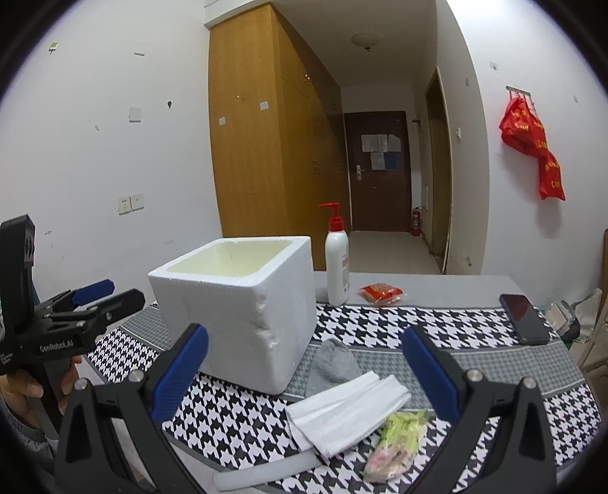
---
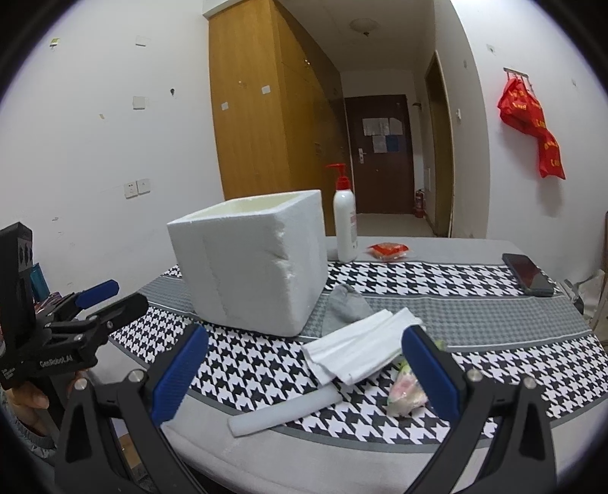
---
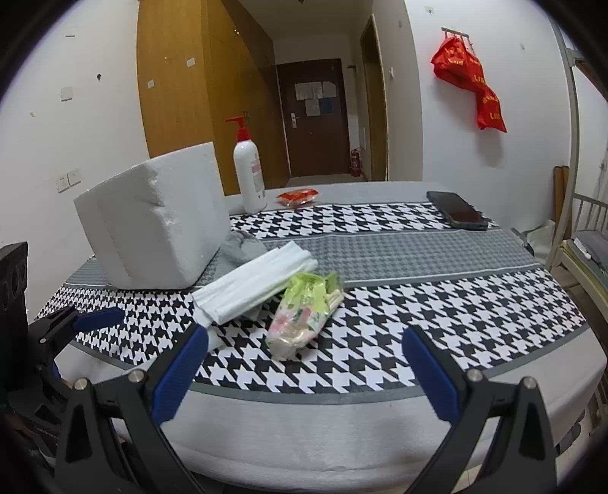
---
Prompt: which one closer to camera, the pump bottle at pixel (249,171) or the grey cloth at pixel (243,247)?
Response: the grey cloth

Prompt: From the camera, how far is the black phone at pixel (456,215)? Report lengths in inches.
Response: 12.7 in

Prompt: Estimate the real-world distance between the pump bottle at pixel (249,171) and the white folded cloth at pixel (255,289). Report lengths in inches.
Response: 11.3 in

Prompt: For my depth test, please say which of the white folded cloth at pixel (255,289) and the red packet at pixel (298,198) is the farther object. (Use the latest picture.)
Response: the red packet

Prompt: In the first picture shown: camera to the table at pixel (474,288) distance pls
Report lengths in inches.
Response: 16.6 in

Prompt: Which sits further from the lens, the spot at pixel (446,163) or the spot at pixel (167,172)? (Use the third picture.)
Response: the spot at pixel (446,163)

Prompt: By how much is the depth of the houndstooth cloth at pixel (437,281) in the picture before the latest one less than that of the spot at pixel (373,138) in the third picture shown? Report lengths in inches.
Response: 80.0 in

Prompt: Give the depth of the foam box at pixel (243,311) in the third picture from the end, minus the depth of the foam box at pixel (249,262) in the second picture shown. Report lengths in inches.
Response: -1.5 in

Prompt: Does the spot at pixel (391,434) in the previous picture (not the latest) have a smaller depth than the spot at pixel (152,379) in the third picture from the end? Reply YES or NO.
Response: NO

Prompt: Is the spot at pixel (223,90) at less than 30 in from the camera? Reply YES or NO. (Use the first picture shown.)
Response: NO

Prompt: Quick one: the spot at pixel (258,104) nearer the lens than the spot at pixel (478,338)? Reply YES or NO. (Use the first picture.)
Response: NO

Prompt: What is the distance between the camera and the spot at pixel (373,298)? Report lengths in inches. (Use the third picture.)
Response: 8.4 in

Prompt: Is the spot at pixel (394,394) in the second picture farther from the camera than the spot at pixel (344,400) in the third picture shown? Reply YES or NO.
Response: YES

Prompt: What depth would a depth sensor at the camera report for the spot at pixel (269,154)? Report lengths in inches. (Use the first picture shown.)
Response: 54.6 in

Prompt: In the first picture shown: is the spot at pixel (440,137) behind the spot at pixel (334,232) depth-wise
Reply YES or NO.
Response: YES

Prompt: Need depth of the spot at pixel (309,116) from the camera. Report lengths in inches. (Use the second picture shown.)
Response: 68.8 in

